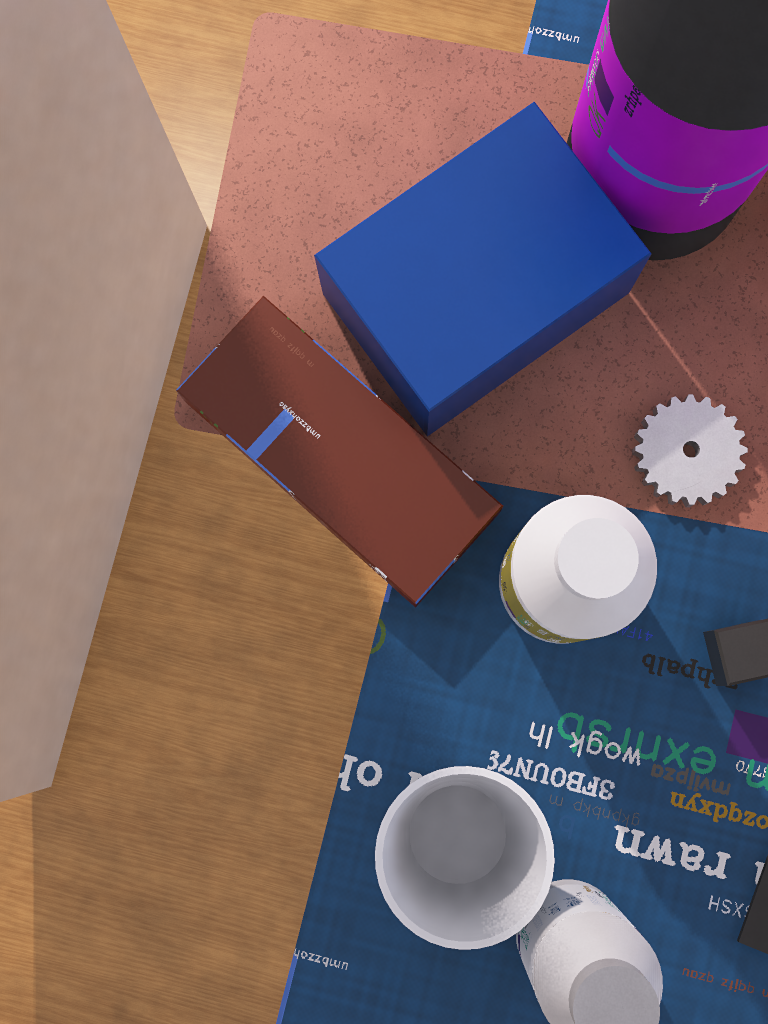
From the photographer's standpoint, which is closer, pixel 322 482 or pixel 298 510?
pixel 322 482

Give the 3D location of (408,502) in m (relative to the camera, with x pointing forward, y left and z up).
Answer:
(0.607, -0.011, 0.004)

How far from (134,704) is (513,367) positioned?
838 millimetres

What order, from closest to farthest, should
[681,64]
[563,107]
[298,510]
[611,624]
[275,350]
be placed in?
[681,64], [611,624], [275,350], [563,107], [298,510]

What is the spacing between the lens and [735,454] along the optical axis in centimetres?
62.5

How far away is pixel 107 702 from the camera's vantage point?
135.6 cm

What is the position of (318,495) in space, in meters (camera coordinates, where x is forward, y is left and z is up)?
(0.608, 0.029, 0.007)

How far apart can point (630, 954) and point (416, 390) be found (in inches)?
9.47

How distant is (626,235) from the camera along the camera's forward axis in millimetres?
585

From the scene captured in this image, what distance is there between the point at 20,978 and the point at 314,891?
2.723 feet

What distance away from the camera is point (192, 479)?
1.381 m

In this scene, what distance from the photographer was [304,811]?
52.74 inches

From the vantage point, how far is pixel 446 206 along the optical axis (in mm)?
588

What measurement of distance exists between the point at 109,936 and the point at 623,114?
105.0cm

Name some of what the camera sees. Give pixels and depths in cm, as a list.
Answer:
- cup (464, 857): 61.2 cm
- bottle (589, 960): 49.1 cm

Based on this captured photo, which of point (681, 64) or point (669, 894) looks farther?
point (669, 894)

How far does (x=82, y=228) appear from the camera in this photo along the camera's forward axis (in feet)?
3.328

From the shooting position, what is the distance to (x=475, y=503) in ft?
1.988
